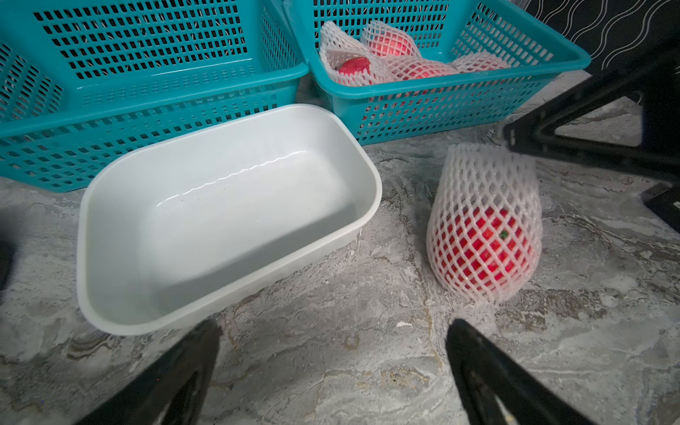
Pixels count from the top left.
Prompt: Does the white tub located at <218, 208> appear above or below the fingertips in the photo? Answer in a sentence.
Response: In the photo, the white tub located at <218, 208> is above the fingertips.

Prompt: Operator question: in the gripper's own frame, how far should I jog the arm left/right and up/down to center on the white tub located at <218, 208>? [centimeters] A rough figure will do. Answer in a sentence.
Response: To center the white tub located at <218, 208> on the tool axis, the gripper moves 13 cm left and 4 cm down.

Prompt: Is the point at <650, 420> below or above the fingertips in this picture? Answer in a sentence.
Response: In the picture, the point at <650, 420> is below the fingertips.

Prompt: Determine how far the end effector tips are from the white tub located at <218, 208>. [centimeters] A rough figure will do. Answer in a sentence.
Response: Distance from the claw tips to the white tub located at <218, 208> is estimated at 22 cm.

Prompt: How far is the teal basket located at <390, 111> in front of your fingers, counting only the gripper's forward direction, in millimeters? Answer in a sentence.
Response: Projected onto the approach axis, the distance from the fingertips to the teal basket located at <390, 111> comes to 228 mm.

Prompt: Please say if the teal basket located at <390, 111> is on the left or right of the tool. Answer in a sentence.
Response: Measured against the claw, the teal basket located at <390, 111> lies right.

